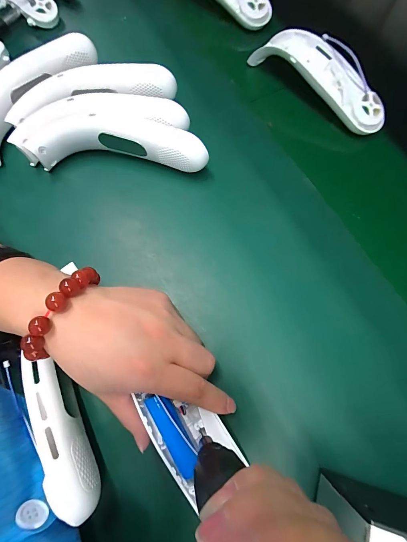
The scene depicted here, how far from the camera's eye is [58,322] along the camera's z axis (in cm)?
19.0

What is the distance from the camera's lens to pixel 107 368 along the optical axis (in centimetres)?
18.4

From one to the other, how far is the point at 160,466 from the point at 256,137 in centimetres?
38.9

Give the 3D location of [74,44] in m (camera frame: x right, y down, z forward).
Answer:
(-0.160, -0.282, 0.337)

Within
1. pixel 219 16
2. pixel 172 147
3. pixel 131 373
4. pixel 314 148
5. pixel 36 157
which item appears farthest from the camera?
pixel 219 16

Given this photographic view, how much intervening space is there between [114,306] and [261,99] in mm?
341

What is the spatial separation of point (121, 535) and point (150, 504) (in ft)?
0.094

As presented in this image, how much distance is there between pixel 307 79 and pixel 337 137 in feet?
0.274

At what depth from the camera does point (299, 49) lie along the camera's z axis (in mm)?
355

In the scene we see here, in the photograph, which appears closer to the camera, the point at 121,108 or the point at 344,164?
the point at 121,108

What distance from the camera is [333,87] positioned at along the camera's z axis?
0.354 meters

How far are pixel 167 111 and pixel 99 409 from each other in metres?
0.316

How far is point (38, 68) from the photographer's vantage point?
33.3 centimetres

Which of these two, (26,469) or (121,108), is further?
(121,108)

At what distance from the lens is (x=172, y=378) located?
19.3cm

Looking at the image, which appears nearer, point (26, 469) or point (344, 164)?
point (26, 469)

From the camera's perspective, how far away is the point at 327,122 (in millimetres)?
363

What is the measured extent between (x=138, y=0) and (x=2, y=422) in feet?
1.971

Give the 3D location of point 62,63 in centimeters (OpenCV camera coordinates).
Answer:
(-17.6, -26.1, 34.0)

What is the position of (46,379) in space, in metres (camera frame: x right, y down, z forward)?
(-0.130, 0.089, 0.224)

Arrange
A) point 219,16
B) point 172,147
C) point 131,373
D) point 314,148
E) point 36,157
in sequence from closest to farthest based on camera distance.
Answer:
point 131,373 < point 172,147 < point 36,157 < point 314,148 < point 219,16

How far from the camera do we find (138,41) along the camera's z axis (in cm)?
44.8

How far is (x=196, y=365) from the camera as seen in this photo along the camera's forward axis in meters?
0.208
